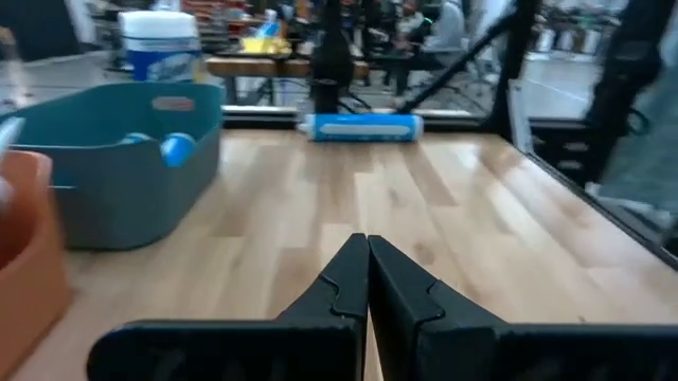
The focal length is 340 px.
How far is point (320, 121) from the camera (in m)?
0.632
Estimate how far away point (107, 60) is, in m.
5.164
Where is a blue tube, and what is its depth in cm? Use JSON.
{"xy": [328, 127], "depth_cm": 63.3}
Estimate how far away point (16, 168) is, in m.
0.264
